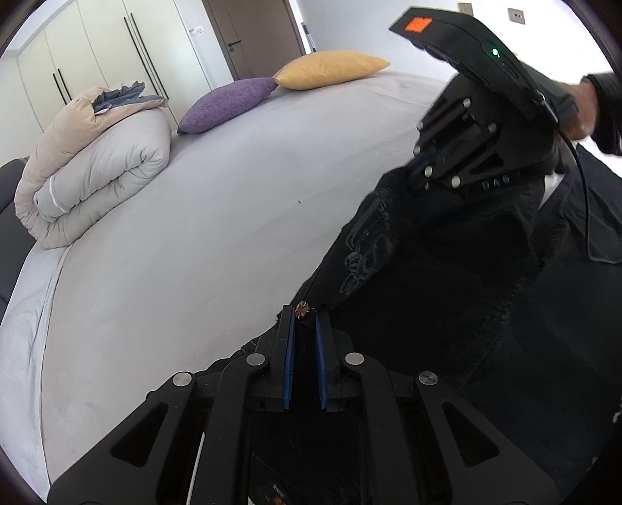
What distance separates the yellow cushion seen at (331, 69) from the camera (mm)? 742
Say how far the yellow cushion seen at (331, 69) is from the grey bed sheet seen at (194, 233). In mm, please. 837
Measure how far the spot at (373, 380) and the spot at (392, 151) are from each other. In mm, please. 403
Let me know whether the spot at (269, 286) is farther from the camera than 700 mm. no
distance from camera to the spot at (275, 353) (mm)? 85
